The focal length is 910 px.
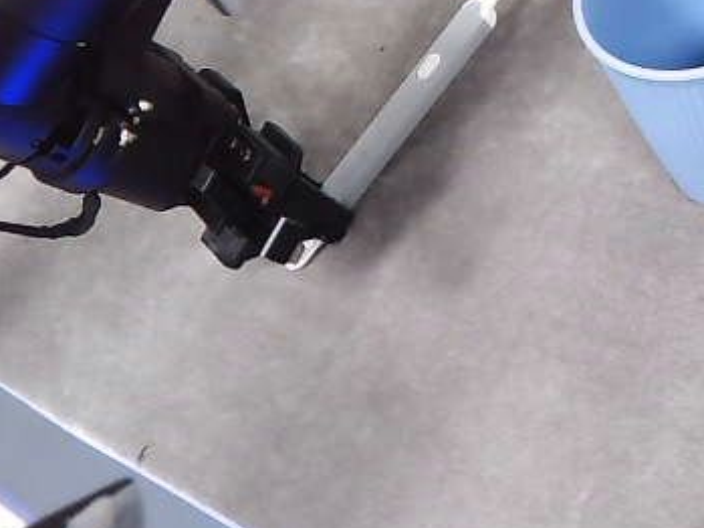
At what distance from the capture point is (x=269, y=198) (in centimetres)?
40.2

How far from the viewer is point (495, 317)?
398mm

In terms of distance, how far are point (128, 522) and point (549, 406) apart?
271mm

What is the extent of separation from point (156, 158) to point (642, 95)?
183 millimetres

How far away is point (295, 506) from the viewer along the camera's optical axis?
407mm

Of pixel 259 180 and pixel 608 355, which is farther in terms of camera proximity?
pixel 259 180

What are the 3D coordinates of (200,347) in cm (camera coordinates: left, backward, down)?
(7.7, -47.5, 4.3)

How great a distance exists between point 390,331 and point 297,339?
0.166 ft

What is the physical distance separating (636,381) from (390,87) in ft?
0.710

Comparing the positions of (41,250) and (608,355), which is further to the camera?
(41,250)

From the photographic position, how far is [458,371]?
39.5 centimetres

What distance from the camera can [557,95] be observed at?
0.434m

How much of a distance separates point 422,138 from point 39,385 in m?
0.250

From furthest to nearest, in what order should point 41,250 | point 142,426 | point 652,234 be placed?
point 41,250
point 142,426
point 652,234

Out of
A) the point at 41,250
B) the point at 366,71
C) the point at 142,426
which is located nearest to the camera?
the point at 142,426

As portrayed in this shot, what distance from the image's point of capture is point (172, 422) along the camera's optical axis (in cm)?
46.3

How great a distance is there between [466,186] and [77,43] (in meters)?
0.190

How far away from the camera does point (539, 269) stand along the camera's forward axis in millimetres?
397

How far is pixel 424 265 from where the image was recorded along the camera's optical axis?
1.405 ft

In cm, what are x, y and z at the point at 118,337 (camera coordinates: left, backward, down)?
(12.4, -50.7, 4.0)

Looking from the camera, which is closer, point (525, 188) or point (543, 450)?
point (543, 450)

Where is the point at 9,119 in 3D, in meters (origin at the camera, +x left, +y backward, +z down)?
(0.113, -0.325, -0.047)

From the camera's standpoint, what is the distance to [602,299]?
37.7 cm
